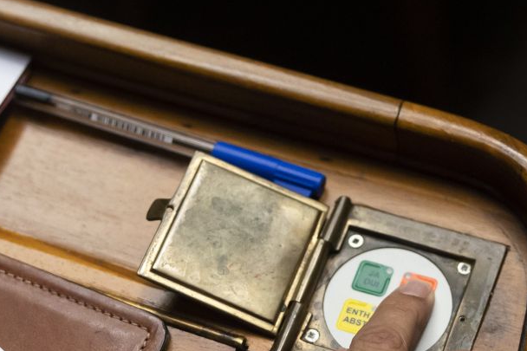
The brass hinged lid is roughly 3 in across.
The object referred to as the pen is roughly 6 in long.
Measured end to end, the blue pen cap is approximately 2 in.
